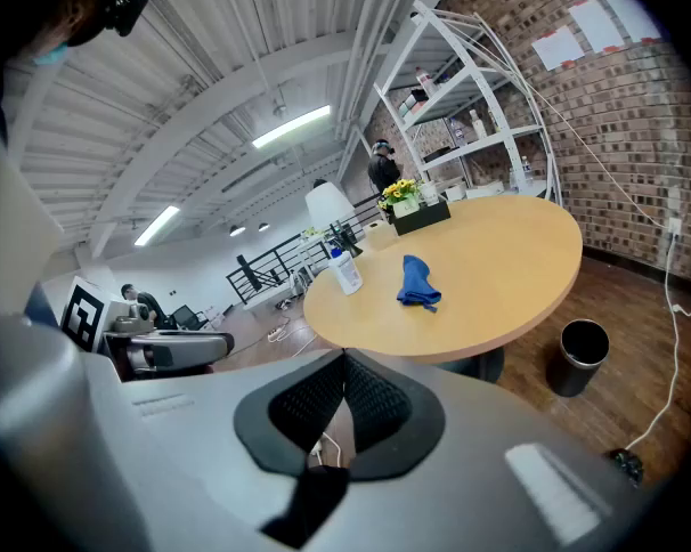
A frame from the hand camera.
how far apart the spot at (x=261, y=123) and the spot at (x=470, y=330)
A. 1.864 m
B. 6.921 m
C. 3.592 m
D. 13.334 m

C

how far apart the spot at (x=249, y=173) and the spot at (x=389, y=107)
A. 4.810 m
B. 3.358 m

B

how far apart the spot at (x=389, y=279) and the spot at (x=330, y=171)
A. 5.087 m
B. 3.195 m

A

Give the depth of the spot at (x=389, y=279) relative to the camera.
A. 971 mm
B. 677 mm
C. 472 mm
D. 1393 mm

C

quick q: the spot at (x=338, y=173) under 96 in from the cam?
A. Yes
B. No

B

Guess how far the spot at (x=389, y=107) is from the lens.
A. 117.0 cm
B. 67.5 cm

A

